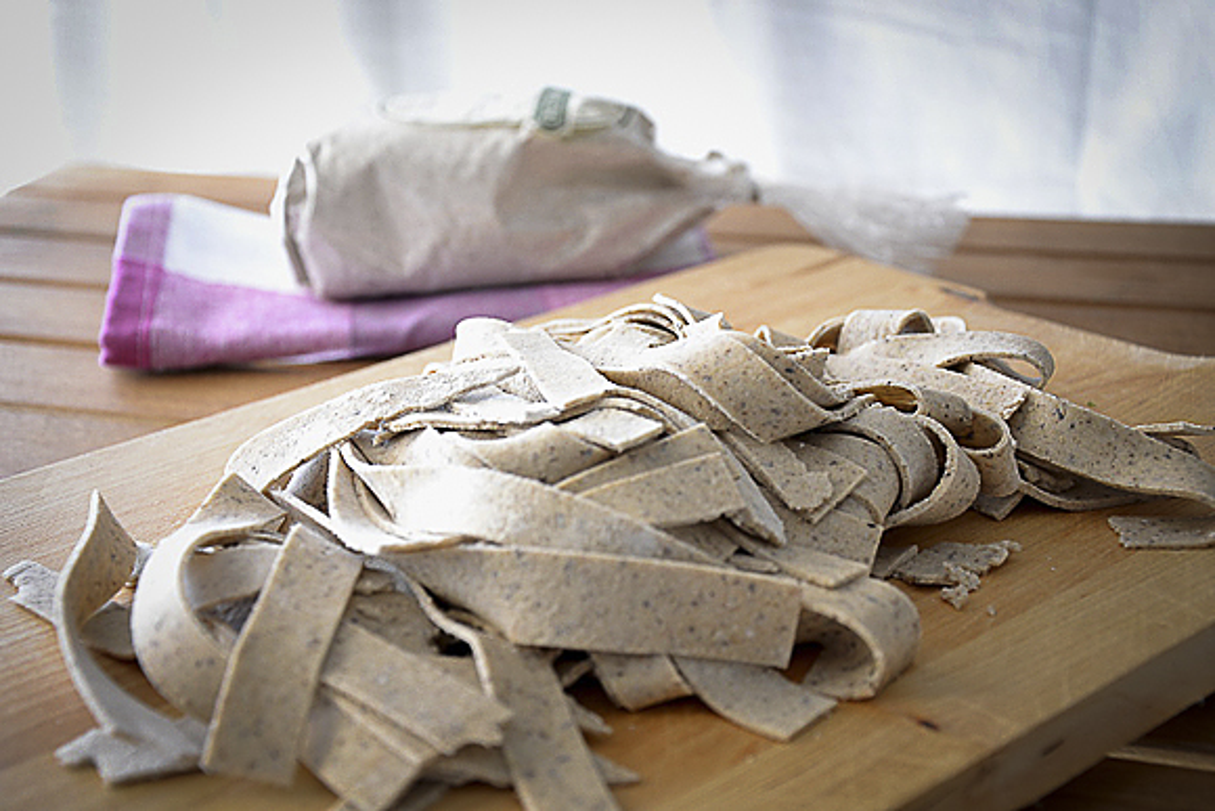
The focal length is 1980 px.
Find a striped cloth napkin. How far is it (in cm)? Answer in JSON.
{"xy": [269, 309], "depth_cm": 75.7}
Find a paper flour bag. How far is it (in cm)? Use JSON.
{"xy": [491, 198], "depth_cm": 77.4}
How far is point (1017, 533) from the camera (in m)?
0.594
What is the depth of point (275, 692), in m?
0.508
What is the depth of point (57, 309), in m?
0.785
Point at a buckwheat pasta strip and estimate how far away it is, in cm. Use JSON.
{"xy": [616, 600], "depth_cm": 52.6}
